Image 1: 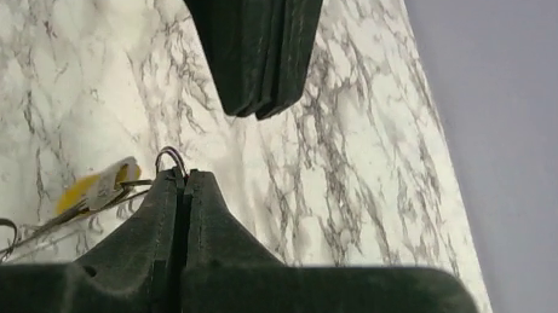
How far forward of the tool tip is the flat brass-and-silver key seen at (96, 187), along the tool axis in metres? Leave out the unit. 0.087
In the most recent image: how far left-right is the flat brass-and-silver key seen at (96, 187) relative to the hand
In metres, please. left: 0.069
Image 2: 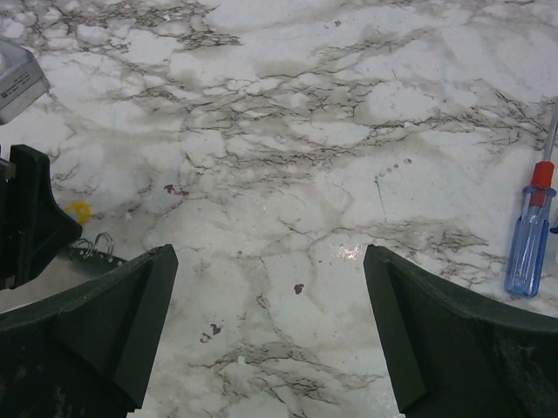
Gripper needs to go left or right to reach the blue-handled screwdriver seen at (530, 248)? right
